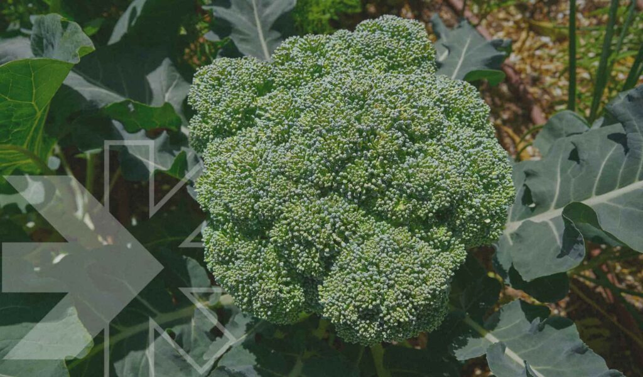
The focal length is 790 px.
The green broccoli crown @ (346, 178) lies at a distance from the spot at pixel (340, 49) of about 7.9 centimeters.
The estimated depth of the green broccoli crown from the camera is 40.4 centimeters.
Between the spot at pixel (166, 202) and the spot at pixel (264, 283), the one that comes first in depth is the spot at pixel (264, 283).
